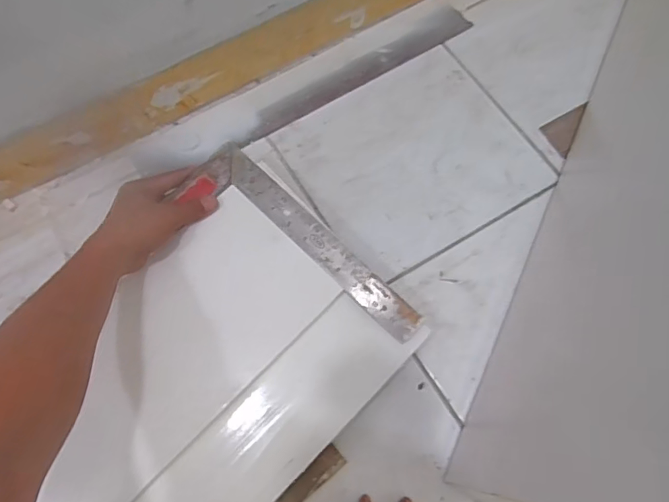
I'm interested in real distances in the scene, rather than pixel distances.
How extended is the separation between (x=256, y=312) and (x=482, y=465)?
278 mm

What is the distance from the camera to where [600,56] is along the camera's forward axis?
29.13 inches

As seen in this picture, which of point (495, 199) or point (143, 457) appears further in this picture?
point (495, 199)

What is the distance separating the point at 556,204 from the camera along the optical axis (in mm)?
642

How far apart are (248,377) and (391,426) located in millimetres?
170

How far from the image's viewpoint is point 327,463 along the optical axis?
1.739 ft

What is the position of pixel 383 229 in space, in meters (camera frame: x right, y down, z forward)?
(0.059, -0.027, 0.640)

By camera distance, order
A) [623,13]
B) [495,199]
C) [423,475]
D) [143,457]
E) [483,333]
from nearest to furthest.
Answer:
1. [143,457]
2. [423,475]
3. [483,333]
4. [495,199]
5. [623,13]

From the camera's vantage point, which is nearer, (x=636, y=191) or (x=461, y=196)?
(x=636, y=191)

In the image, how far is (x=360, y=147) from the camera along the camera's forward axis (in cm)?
67.9

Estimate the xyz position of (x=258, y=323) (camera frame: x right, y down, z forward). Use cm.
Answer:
(-8.1, 7.7, 53.2)

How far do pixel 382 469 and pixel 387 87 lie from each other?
491mm

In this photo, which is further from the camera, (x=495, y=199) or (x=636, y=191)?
(x=495, y=199)

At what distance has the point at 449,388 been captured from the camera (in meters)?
0.580

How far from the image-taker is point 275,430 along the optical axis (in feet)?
1.676

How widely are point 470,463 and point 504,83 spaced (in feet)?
1.649

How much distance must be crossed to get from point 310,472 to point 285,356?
11.9 centimetres

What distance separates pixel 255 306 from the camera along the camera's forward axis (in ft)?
1.761

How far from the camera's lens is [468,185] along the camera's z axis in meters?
0.669

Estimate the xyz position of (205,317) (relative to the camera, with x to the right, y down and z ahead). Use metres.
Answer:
(-0.136, 0.070, 0.528)

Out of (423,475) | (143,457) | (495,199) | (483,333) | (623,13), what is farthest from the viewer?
(623,13)

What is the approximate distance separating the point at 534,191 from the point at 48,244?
2.001ft

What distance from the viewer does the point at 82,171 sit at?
63.7 cm
